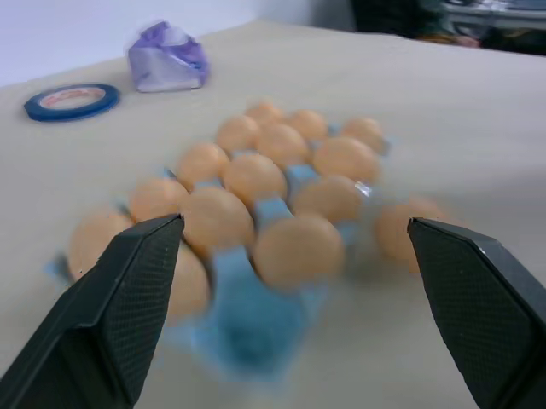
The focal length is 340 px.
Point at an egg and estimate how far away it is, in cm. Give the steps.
Pixel: (299, 251)
Edges: (253, 264), (341, 239)
Span in the image = √((341 - 253)² + (264 - 239)²) = 91 px
Physical span ≈ 4.7 cm
Distance from the camera = focal length · physical span / span in the image = 340 · 4.7 / 91 = 17.6 cm
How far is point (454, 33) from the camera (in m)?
1.01
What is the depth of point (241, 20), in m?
0.81
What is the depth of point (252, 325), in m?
0.15
